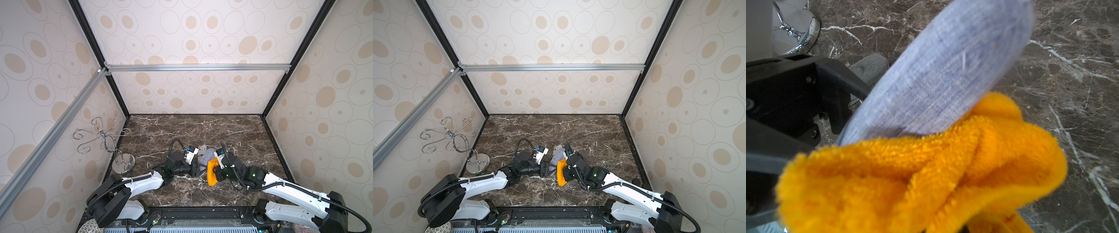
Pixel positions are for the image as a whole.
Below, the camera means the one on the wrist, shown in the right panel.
Prompt: Is point (1062, 10) nearer the camera than the orange cloth near (921, 176), or is it the reverse? Format: JSON
Response: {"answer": "orange cloth near (921, 176)"}

Prompt: Is point (919, 125) nearer the camera than point (812, 99), or is it the reverse? Format: JSON
Response: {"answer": "point (919, 125)"}

Prompt: Is point (928, 66) nearer the camera than point (1076, 100), or is it the reverse? Format: JSON
Response: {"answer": "point (928, 66)"}

Prompt: Is point (1038, 17) nearer the camera than point (1085, 130), or is it the reverse? Format: JSON
Response: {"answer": "point (1085, 130)"}

Prompt: Straight-line distance, point (1062, 10) to the orange cloth near (921, 176) (cm)? Format: JSON
Response: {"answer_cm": 34.0}

